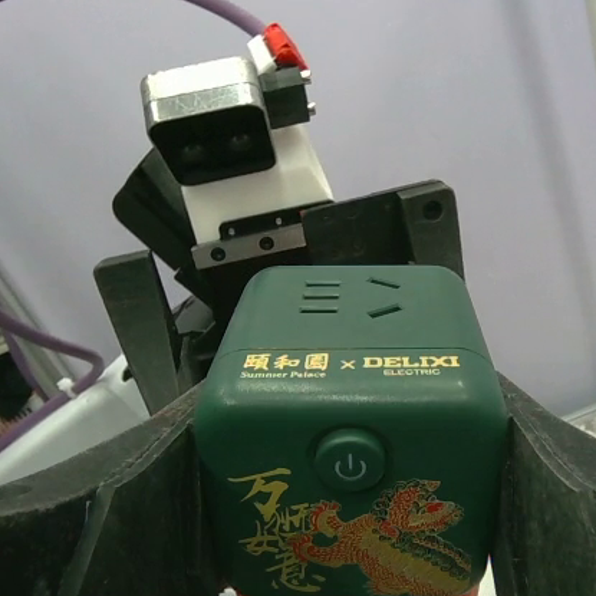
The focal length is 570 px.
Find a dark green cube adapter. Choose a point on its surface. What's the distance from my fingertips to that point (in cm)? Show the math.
Where the fingertips would meet: pixel (359, 385), depth ≈ 14.9 cm
Dark green cube adapter: pixel (352, 411), depth ≈ 9.4 cm
Ahead = object depth - fingertip depth = 9.4 - 14.9 = -5.5 cm
Right of the fingertips ≈ 0.1 cm
Down from the fingertips ≈ -0.3 cm
Straight-line distance = √(ahead² + right² + down²) = √((-5.5)² + 0.1² + (-0.3)²) = 5.5 cm
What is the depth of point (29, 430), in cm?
37.0
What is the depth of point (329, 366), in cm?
9.9
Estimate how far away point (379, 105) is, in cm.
58.2
